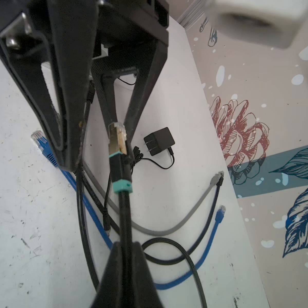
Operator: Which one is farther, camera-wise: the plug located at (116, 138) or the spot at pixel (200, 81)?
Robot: spot at pixel (200, 81)
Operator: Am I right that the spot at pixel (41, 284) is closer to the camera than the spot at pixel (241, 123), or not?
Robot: Yes
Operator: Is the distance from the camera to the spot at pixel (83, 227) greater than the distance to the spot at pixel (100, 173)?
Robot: No
